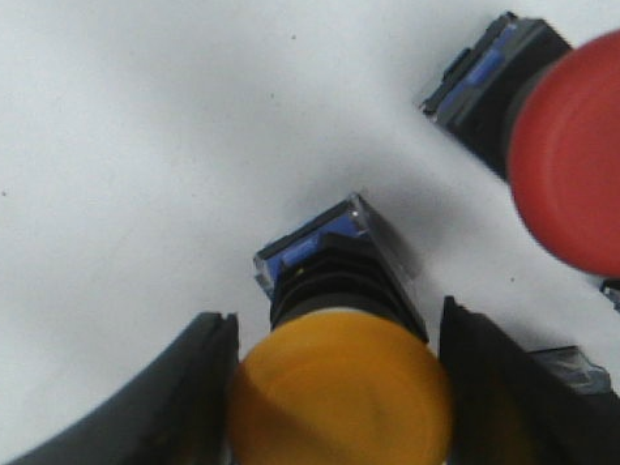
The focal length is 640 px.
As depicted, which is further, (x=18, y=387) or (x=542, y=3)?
(x=18, y=387)

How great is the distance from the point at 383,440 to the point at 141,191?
0.098 metres

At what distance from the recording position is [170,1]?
0.157m

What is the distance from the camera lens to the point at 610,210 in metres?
0.094

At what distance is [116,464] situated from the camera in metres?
0.071

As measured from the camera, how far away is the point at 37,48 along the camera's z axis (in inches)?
6.30

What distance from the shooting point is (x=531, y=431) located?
82mm

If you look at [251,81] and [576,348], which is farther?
[576,348]

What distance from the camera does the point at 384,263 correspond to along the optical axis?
0.503 feet

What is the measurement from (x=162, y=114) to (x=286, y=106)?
3.2 centimetres

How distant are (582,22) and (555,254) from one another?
0.088 meters

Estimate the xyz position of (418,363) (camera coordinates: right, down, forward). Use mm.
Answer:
(17, 21, 103)

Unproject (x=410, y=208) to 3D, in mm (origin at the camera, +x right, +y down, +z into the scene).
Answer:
(27, -7, 173)

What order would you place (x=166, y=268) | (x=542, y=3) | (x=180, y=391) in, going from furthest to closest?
(x=166, y=268) → (x=542, y=3) → (x=180, y=391)

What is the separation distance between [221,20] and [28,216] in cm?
7.2

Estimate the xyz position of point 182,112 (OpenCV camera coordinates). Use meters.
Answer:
(-0.033, -0.031, 0.165)

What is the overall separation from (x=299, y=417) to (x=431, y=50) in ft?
0.330

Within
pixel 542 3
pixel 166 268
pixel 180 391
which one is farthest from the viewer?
pixel 166 268

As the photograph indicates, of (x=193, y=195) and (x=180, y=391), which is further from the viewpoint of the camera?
(x=193, y=195)

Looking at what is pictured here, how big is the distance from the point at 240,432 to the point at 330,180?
0.268 ft

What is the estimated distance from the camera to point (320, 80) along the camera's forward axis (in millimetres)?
162

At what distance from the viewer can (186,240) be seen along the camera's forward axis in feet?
0.574

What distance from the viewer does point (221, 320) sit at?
0.389 feet
